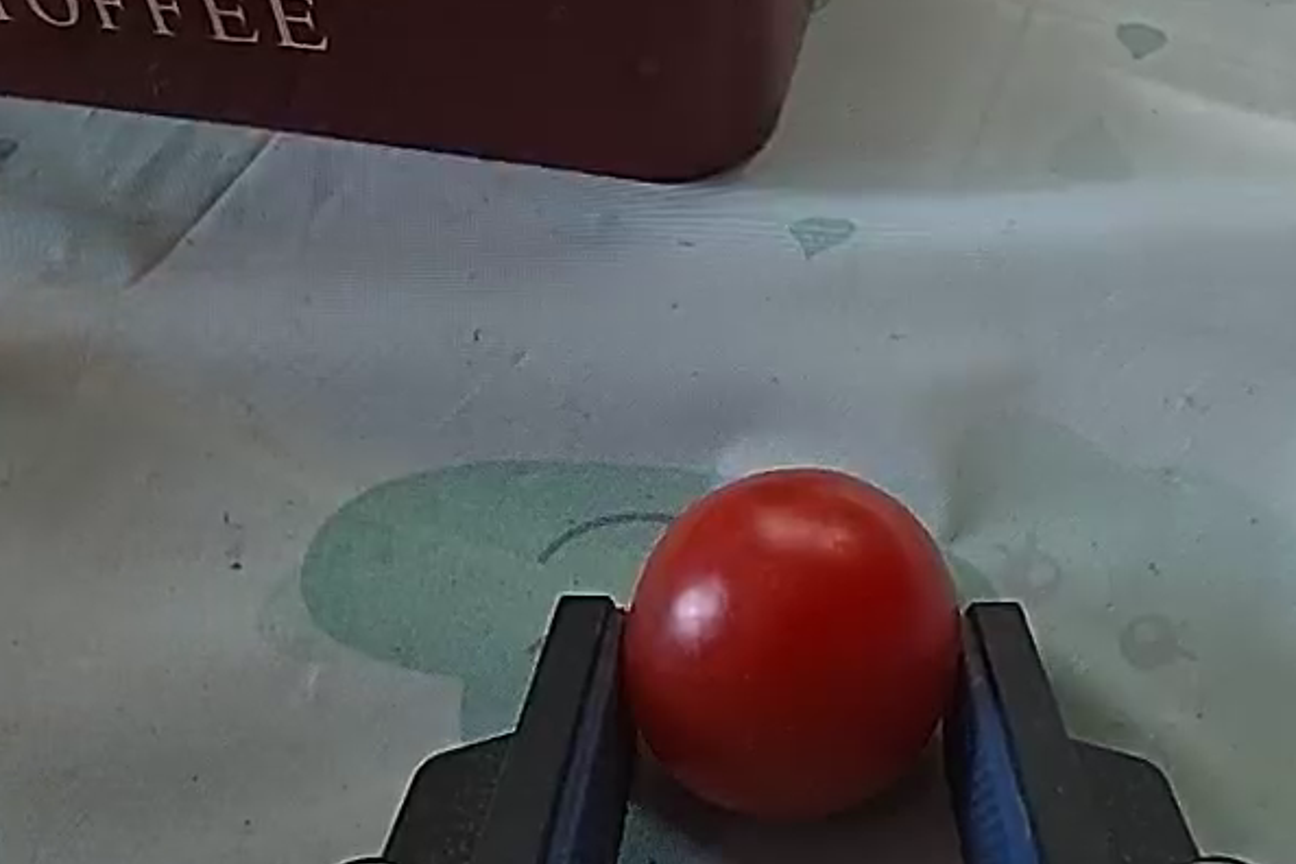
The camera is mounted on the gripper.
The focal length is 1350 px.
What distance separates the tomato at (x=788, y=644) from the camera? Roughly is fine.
10 cm, roughly.
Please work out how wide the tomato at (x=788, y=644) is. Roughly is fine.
About 3 cm across.
